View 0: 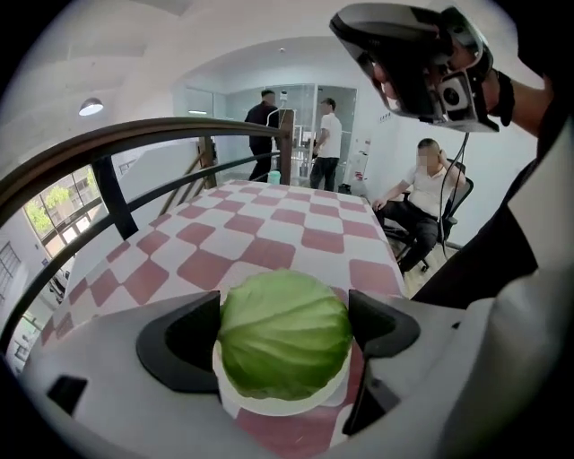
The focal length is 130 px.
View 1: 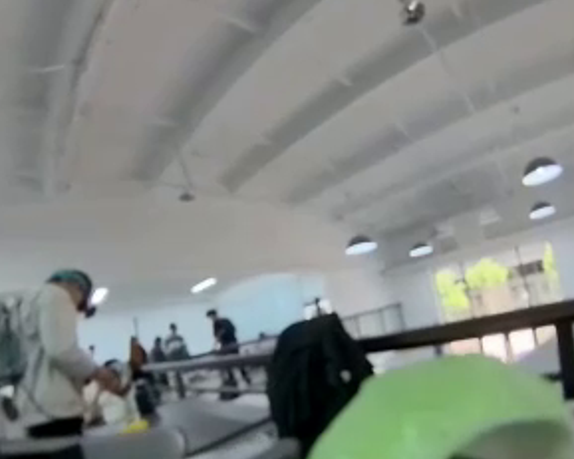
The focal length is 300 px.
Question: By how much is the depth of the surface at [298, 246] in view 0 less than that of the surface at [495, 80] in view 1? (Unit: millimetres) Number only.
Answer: 3178

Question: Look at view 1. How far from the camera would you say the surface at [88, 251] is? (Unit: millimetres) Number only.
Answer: 3946

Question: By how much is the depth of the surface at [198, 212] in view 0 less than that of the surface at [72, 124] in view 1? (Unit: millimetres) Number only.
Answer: 2363

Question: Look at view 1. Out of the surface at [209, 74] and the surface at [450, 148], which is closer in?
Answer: surface at [209, 74]

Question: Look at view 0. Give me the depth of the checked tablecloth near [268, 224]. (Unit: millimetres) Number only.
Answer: 342

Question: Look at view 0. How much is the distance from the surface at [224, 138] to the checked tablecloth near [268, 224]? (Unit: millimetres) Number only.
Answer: 4524

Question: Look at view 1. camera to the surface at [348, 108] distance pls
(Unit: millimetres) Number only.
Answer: 3784

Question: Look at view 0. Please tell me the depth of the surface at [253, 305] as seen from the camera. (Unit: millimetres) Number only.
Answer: 82

